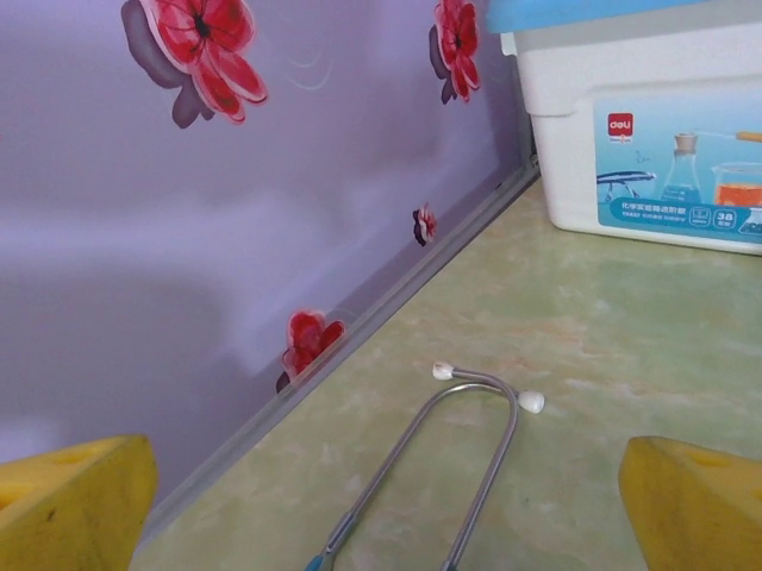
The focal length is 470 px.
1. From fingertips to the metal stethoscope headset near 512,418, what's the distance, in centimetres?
My estimate: 17.2cm.
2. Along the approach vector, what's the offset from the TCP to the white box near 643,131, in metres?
Looks like 0.241m.
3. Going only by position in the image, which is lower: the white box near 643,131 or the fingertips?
The fingertips are lower in the image.
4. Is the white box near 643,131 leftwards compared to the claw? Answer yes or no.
No
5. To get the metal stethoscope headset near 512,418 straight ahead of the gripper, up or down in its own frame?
Move down.
